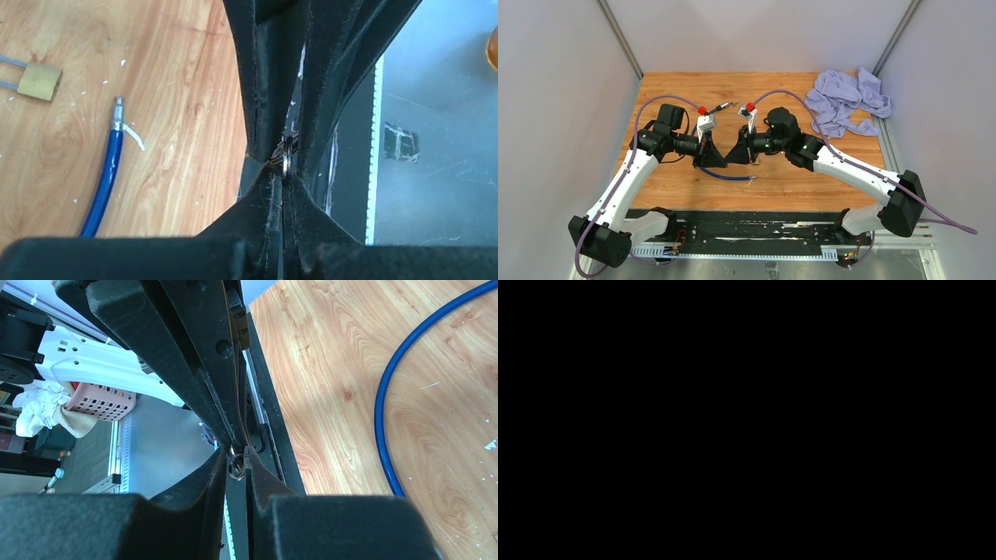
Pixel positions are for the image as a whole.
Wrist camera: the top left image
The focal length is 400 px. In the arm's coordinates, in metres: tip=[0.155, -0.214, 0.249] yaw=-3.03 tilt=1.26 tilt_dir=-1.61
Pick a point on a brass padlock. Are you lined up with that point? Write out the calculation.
Brass padlock: at (38, 81)
Going straight down, the gripper lands at: (168, 229)
Error right in the picture ≈ -0.125 m
Error up in the picture ≈ 0.110 m
Picture right, in the arm's axes = (cos(yaw), sin(yaw)) = (cos(-3.03), sin(-3.03)) = (-0.994, -0.111)
Picture up, in the arm's axes = (-sin(yaw), cos(yaw)) = (0.111, -0.994)
Move = error right · picture right + error up · picture up = -0.125 · (-0.994, -0.111) + 0.110 · (0.111, -0.994) = (0.136, -0.095) m
Target = tip + move = (0.155, -0.214) + (0.136, -0.095) = (0.291, -0.309) m
Distance to move = √(0.136² + (-0.095)²) = 0.166 m
Lined up (within 0.02 m)? 0.166 ≥ 0.02, so no
